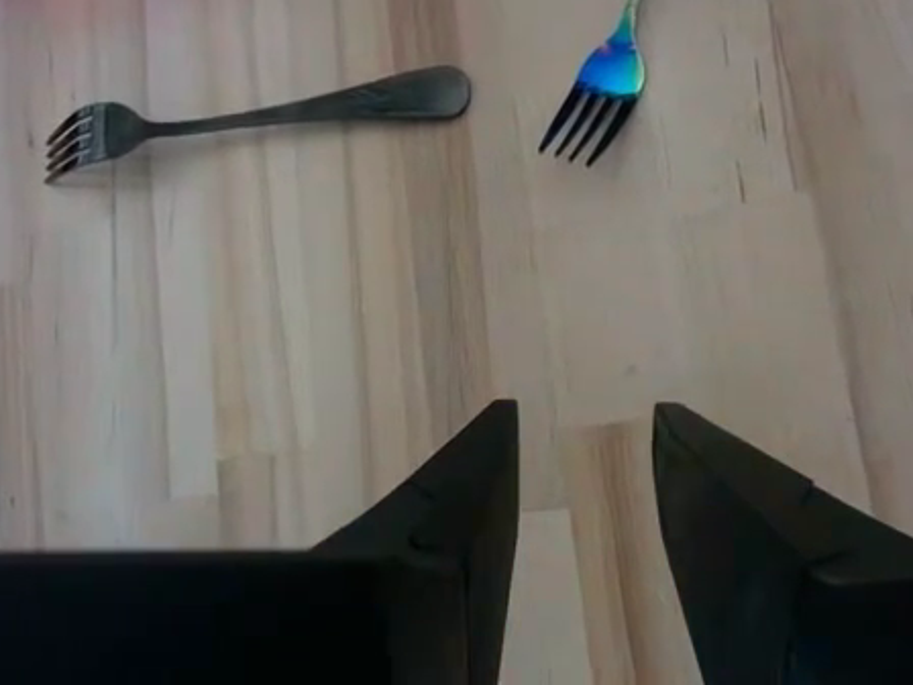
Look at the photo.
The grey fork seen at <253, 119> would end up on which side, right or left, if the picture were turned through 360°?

left

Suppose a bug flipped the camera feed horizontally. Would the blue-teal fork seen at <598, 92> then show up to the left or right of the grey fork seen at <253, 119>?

left

